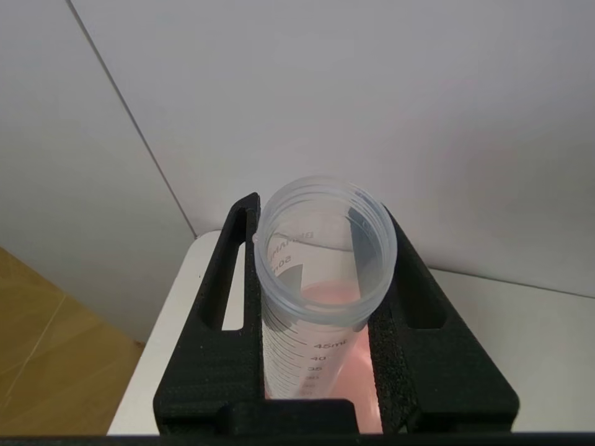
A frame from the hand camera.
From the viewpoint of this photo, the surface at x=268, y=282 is 3.5 inches away.
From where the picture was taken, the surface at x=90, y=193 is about 16.2 inches away.
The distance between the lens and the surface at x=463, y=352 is 2.9 inches.
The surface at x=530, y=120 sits 8.6 inches from the camera.
